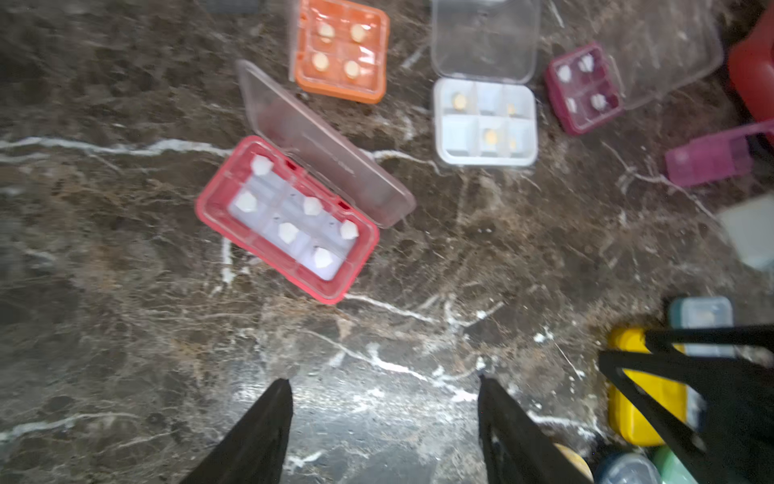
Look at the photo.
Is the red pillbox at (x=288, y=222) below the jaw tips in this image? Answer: No.
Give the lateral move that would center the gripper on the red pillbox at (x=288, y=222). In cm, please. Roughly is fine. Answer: Left 7 cm.
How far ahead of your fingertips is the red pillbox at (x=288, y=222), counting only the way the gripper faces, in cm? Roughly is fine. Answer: 12 cm.
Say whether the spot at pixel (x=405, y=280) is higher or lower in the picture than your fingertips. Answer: Higher.
